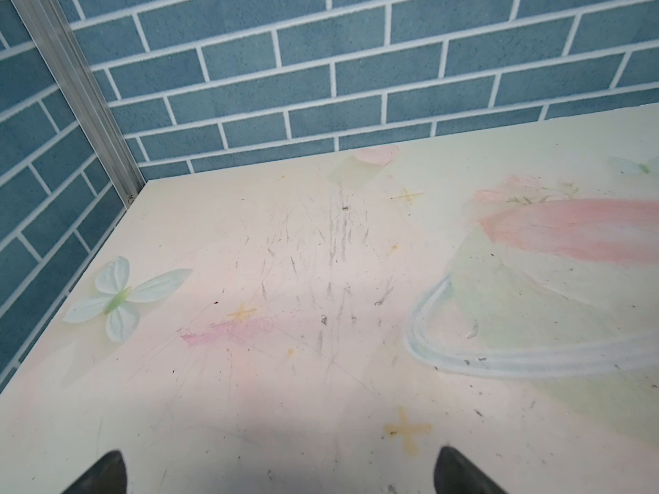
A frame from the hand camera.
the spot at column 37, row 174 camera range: 0.32 meters.
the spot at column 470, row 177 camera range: 0.36 meters.
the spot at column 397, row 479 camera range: 0.16 meters.
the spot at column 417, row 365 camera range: 0.20 meters.
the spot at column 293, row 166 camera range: 0.41 meters.
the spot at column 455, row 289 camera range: 0.25 meters.
